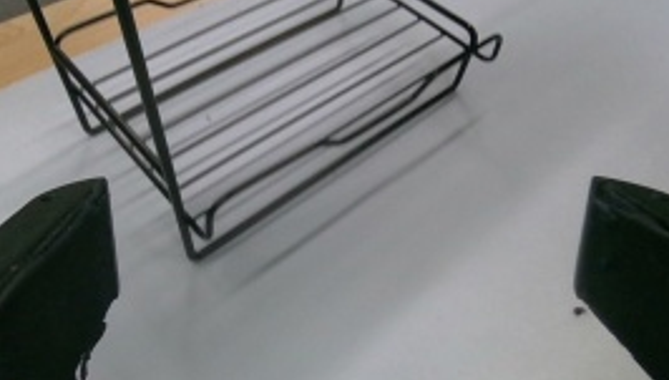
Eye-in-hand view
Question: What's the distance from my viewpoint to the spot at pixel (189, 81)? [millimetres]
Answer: 331

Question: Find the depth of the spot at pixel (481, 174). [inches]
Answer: 12.1

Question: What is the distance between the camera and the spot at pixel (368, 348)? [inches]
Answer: 9.5

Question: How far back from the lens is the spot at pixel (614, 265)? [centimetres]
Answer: 8.7

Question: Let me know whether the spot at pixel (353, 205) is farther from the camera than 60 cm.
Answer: No

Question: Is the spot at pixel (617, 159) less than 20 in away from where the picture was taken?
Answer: Yes

